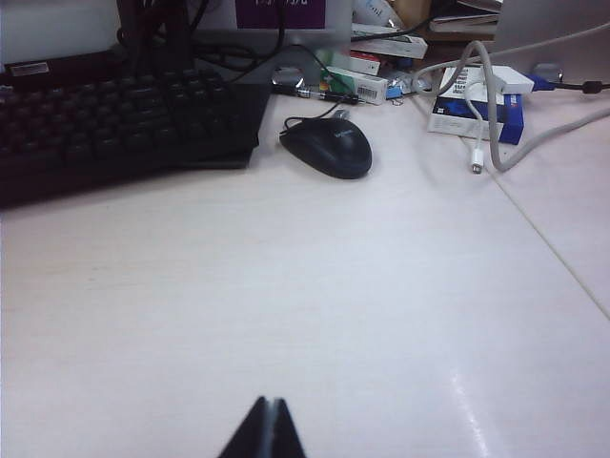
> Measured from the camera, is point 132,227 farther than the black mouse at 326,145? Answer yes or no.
No
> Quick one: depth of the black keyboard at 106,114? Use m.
0.404 metres
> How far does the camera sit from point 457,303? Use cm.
28.4 centimetres
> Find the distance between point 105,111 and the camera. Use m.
0.408 metres
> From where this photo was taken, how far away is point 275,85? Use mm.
582 millimetres
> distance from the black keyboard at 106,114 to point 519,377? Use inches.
15.5 inches
